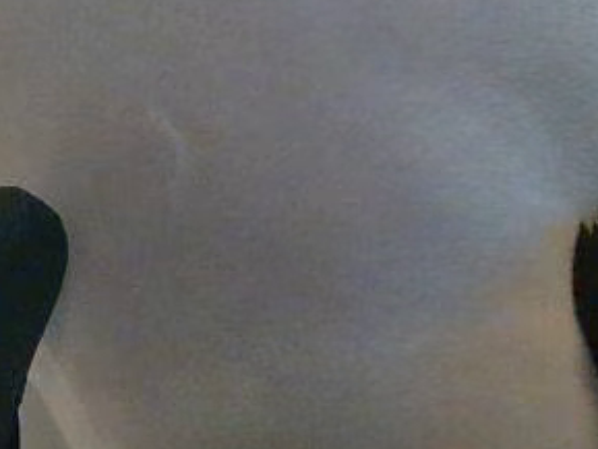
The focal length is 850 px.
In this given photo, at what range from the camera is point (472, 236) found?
101 mm

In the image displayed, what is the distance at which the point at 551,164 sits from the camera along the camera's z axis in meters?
0.103

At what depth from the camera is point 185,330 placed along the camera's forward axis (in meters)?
0.100

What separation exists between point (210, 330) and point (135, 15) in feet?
0.139

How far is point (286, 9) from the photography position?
10.6cm

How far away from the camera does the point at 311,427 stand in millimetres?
96

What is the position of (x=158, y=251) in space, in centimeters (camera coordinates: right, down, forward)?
(-1.7, 0.3, 10.1)

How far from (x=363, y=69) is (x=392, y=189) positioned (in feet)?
0.051

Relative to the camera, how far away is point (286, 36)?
0.346 ft

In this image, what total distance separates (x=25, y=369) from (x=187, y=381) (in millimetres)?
19

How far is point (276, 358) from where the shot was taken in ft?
0.321

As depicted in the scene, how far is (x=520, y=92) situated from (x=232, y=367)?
0.048 meters

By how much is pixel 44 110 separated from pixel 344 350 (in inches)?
1.93

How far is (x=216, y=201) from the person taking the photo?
10.2 centimetres

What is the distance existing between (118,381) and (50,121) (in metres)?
0.034

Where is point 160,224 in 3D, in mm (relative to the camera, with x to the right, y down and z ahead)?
(-17, 0, 102)

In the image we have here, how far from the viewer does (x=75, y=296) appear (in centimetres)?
10.3

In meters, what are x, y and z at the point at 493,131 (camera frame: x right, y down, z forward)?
(0.023, -0.011, 0.103)
